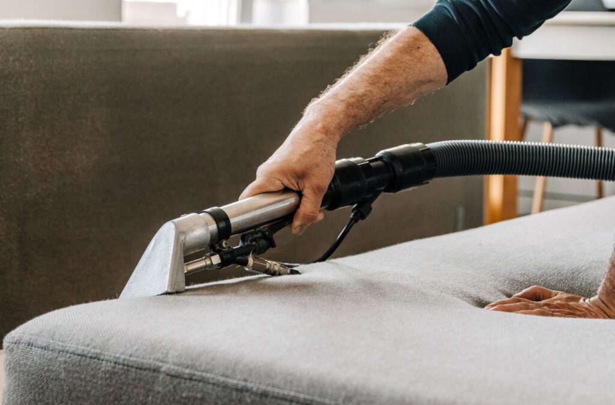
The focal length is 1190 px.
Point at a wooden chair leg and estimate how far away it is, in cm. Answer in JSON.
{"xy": [542, 180], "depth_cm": 411.8}
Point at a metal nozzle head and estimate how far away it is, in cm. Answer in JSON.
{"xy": [168, 257], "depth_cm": 146.2}
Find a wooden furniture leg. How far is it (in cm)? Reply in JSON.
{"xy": [502, 132], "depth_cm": 282.5}
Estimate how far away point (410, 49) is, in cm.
172.1
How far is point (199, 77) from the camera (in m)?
1.93
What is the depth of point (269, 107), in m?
2.04
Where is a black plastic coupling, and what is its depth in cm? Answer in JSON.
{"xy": [408, 166], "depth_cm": 171.6}
